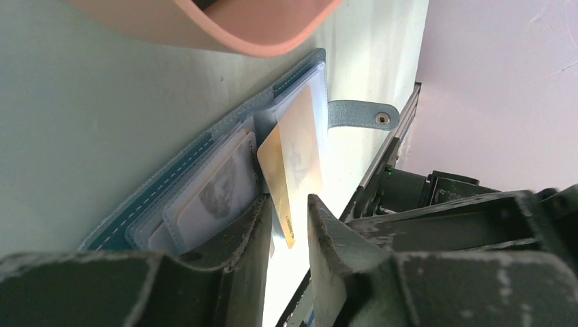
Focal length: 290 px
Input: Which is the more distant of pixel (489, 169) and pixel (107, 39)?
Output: pixel (489, 169)
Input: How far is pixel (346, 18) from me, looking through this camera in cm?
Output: 20.7
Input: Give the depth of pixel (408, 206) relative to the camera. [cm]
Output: 40.8
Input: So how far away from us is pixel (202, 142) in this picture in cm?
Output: 11.0
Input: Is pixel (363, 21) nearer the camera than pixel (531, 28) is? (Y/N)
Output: Y
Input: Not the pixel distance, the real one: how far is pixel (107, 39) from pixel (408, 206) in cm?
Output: 40.5
